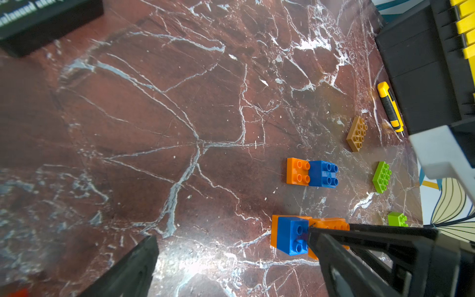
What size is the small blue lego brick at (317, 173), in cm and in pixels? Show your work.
Actual size ~ 3.6 cm
Endpoints: (308, 173), (335, 175)
Apparent size = sqrt((335 - 308)**2 + (175 - 173)**2) = 27 px
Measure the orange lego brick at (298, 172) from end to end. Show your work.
Actual size ~ 3.0 cm
Endpoints: (298, 159), (298, 184)
Apparent size = 184 - 159 = 25 px
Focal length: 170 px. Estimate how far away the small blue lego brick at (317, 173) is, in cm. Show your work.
Distance from the camera = focal length * actual size / apparent size = 170 * 3.6 / 27 = 22.7 cm
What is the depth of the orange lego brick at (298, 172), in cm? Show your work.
Distance from the camera = focal length * actual size / apparent size = 170 * 3.0 / 25 = 20.4 cm
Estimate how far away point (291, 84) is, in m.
0.24
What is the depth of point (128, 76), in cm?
13.6
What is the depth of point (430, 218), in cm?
51.4
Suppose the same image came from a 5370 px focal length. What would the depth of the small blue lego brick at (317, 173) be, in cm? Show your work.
Distance from the camera = focal length * actual size / apparent size = 5370 * 3.6 / 27 = 716.0 cm
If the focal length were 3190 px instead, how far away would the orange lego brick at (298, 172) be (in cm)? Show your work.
Distance from the camera = focal length * actual size / apparent size = 3190 * 3.0 / 25 = 382.8 cm
